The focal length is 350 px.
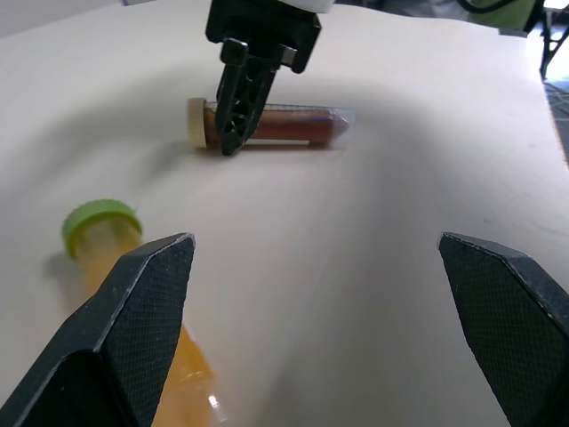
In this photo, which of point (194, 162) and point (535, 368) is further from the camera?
point (194, 162)

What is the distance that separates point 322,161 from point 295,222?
0.220 ft

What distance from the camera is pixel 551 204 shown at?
0.724 feet

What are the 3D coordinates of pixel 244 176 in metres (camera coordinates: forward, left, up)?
(0.230, 0.026, 0.025)

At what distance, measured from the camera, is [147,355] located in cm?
6.9

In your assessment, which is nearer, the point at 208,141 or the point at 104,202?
the point at 104,202

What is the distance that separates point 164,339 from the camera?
0.258 feet

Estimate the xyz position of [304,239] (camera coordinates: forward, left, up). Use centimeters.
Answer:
(18.9, -1.0, -1.3)

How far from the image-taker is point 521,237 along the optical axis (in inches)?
7.76

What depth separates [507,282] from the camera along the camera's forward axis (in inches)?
2.83

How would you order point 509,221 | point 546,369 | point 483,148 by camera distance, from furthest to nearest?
point 483,148 → point 509,221 → point 546,369

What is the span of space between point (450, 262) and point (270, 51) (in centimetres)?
16.0

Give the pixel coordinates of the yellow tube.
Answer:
(108,240)

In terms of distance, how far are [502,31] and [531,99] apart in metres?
0.253

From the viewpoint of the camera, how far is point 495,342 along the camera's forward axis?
0.075 metres

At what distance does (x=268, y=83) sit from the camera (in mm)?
211

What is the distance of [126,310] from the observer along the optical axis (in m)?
0.062
